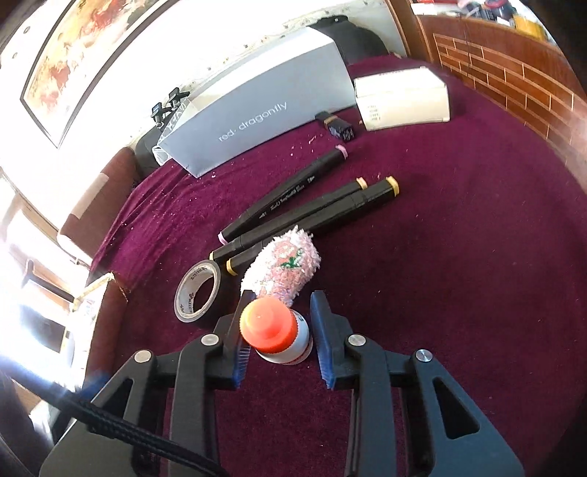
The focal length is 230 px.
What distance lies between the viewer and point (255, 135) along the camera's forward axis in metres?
0.294

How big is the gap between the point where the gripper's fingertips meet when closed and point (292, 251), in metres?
0.031

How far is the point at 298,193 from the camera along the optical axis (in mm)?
204

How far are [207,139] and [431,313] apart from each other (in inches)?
12.83

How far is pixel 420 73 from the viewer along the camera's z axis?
0.167m

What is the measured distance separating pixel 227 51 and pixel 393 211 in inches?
61.69

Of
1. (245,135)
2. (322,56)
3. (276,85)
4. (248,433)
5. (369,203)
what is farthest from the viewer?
(245,135)

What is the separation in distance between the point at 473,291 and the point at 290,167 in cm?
21.0

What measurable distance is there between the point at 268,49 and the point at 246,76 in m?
0.071

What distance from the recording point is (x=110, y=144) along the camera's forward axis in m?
1.423

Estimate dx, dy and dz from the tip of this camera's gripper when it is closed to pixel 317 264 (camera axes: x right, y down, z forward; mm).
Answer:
(20, -22, 5)

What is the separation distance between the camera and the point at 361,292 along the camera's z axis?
0.127 metres

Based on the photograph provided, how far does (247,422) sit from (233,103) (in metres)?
0.321

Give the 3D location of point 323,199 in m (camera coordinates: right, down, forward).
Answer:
(0.031, -0.032, 0.168)

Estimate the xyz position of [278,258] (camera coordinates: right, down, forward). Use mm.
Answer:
(-2, 10, 130)

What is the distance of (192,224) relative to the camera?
27.3 centimetres

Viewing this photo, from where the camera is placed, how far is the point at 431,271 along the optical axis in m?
0.111

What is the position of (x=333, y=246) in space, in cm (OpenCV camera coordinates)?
(3.6, 0.4, 15.6)

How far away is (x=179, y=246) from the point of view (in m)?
0.262

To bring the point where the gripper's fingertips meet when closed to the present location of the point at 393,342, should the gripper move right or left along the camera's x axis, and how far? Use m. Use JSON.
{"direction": "right", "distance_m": 0.059}

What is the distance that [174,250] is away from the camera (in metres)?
0.262

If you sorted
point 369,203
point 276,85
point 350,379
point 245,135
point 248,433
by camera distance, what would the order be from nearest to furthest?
point 350,379 → point 248,433 → point 369,203 → point 276,85 → point 245,135

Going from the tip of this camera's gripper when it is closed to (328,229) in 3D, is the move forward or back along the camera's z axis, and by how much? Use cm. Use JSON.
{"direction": "forward", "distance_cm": 3.1}

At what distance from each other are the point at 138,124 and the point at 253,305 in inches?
76.58

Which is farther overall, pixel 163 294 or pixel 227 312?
pixel 163 294

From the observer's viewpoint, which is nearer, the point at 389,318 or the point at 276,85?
the point at 389,318

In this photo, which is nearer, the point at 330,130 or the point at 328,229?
the point at 328,229
